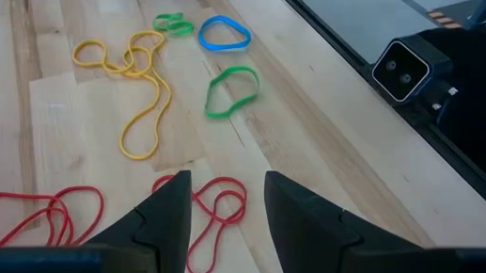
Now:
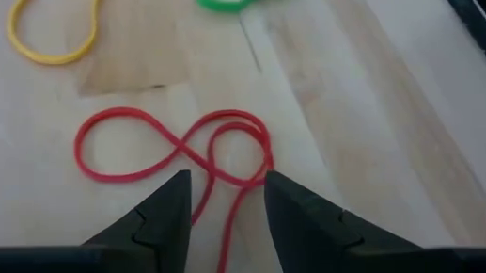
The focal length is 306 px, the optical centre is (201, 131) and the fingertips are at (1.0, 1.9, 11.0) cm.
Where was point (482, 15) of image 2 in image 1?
[380, 85]
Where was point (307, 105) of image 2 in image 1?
[271, 159]
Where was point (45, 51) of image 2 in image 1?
[137, 153]
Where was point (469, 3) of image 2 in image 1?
[373, 79]
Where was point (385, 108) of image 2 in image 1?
[321, 153]
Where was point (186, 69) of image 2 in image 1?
[203, 150]
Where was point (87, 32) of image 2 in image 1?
[154, 141]
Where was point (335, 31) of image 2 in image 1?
[286, 114]
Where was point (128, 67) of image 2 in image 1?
[174, 154]
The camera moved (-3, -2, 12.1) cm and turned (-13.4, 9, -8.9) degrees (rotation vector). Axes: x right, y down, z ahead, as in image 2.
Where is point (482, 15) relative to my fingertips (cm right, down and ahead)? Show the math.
Same point in image 1: (380, 85)
Lens distortion: small
Without the rotation = (380, 85) rotated by (13.4, -9, 8.9) degrees = (338, 39)
Disparity in x = 338 - 482 = -144 px
Pixels from centre = 338 - 201 = 137 px
Depth = (focal length * move right - pixels from centre * move ahead) / disparity = (306 * (-3) - 137 * 12.1) / (-144) = (-918 - 1657.7) / (-144) = -2575.7 / (-144) = 17.9 cm
Right of the camera ~ 16.7 cm
Down from the camera ~ -6.8 cm
From the fingertips = (right, down, depth) - fingertips = (16.7, -6.8, 17.9) - (1.0, 1.9, 11.0) = (15.7, -8.7, 6.9) cm
If I closed now, would that point be between the fingertips? no
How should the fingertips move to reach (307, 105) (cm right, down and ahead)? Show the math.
Same point in image 1: (271, 159)
Lens distortion: small
Without the rotation = (271, 159) rotated by (13.4, -9, 8.9) degrees = (222, 94)
Disparity in x = 222 - 307 = -85 px
Pixels from centre = 222 - 201 = 21 px
Depth = (focal length * move right - pixels from centre * move ahead) / disparity = (306 * (-3) - 21 * 12.1) / (-85) = (-918 - 254.1) / (-85) = -1172.1 / (-85) = 13.8 cm
Right of the camera = (x - centre x) * depth / focal length = (307 - 201) * 13.8 / 306 = 4.8 cm
Down from the camera = (y - centre y) * depth / focal length = (105 - 131) * 13.8 / 306 = -1.2 cm
From the fingertips = (right, down, depth) - fingertips = (4.8, -1.2, 13.8) - (1.0, 1.9, 11.0) = (3.8, -3.1, 2.8) cm
If I closed now, would that point be between the fingertips? no
